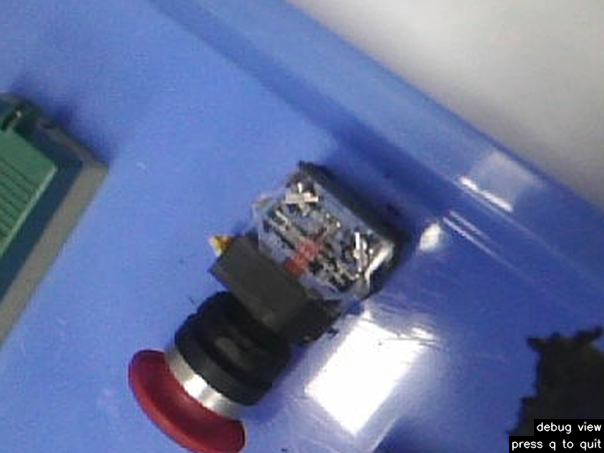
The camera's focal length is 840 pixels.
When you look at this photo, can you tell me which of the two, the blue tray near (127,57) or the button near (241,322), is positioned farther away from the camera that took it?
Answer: the blue tray
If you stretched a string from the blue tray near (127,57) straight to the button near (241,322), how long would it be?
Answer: 3.7 inches
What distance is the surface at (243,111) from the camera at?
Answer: 9.7 inches
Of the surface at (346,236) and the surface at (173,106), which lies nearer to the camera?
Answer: the surface at (346,236)
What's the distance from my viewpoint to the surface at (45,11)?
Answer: 10.3 inches
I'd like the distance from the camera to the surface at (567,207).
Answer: 7.7 inches
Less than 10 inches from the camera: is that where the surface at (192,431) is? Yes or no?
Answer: yes
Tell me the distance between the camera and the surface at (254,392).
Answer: 8.6 inches
